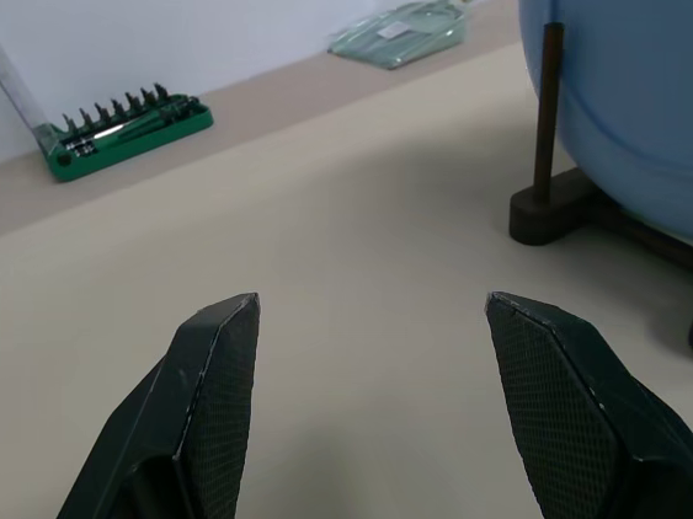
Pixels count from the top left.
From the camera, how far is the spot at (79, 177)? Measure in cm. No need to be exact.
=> 43 cm
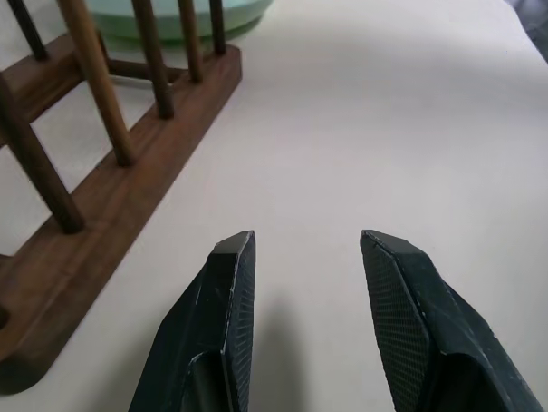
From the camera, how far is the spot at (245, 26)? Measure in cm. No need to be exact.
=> 31 cm
